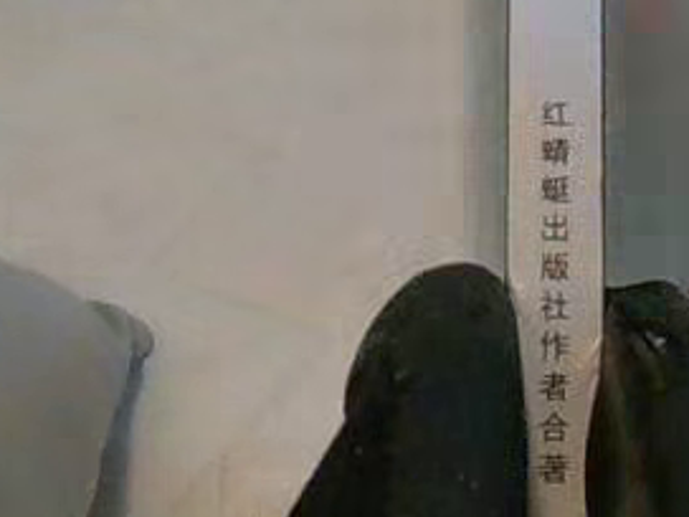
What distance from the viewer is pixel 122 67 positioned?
0.599m

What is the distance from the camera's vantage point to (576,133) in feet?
0.288

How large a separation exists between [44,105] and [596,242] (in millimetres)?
542

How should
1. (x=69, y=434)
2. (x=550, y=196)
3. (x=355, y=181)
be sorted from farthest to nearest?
(x=355, y=181)
(x=69, y=434)
(x=550, y=196)

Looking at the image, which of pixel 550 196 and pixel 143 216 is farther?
pixel 143 216

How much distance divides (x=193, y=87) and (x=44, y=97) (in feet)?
0.305

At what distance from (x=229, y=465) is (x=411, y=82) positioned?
23.0 cm

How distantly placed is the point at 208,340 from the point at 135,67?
0.242 metres

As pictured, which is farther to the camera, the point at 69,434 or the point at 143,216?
the point at 143,216

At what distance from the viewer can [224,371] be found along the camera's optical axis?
1.289 ft

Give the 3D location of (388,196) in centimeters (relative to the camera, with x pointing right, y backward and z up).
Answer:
(2.0, -44.7, 2.6)

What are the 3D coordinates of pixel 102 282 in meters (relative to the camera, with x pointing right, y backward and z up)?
(-0.101, -0.455, -0.011)

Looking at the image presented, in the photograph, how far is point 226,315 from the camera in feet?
1.369

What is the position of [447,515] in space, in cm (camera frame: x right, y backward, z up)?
(0.6, -6.3, -1.6)

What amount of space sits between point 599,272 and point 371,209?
360 millimetres

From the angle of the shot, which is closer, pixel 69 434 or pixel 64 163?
pixel 69 434

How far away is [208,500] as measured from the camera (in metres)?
0.346

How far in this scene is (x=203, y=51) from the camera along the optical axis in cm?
58.9

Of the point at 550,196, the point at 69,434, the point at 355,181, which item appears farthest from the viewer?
the point at 355,181

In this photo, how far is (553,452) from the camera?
0.085 meters

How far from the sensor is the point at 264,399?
0.375m

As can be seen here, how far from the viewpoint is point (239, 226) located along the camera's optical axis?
46.0 cm

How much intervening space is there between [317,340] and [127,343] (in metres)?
0.068
